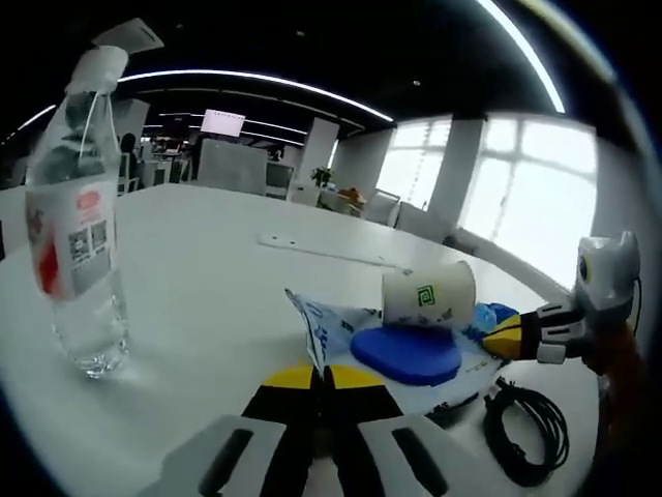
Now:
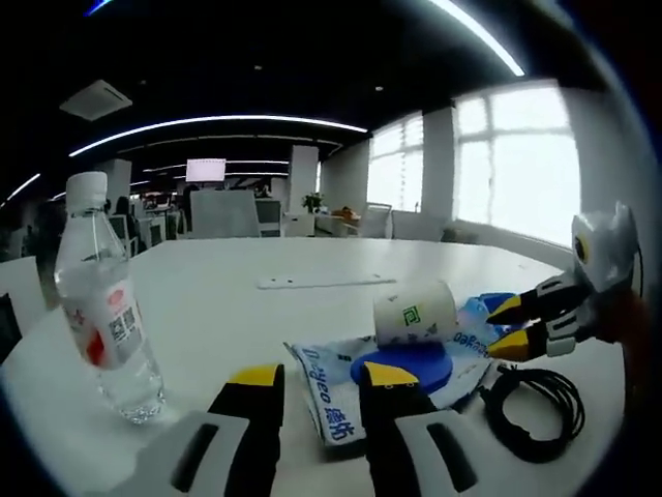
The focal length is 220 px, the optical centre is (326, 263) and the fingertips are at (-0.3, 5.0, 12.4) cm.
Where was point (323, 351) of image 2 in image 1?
[327, 311]
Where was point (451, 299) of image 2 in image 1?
[473, 286]
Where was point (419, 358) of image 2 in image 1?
[426, 344]
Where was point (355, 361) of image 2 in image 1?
[356, 334]
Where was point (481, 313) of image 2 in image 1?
[487, 322]
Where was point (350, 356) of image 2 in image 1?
[352, 327]
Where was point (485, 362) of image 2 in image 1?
[494, 364]
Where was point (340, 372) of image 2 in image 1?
[341, 341]
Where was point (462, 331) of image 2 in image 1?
[473, 326]
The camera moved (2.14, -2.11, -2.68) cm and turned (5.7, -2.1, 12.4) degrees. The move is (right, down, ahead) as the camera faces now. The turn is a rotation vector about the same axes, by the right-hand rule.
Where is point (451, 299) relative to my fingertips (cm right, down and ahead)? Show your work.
In image 1: (473, 286)
Lens distortion: too large to triangulate
Depth ≈ 19.0 cm
Right of the camera ≈ 12.3 cm
Down from the camera ≈ 3.6 cm
Offset = (right, down, depth) - fingertips = (12.3, 3.6, 19.0) - (-0.3, 5.0, 12.4) = (12.6, -1.4, 6.6) cm
Between the fingers? no
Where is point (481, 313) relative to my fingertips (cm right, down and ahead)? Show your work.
In image 1: (487, 322)
Lens distortion: too large to triangulate
Depth ≈ 23.0 cm
Right of the camera ≈ 20.3 cm
Down from the camera ≈ 6.5 cm
Offset = (right, down, depth) - fingertips = (20.3, 6.5, 23.0) - (-0.3, 5.0, 12.4) = (20.6, 1.5, 10.6) cm
Between the fingers? no
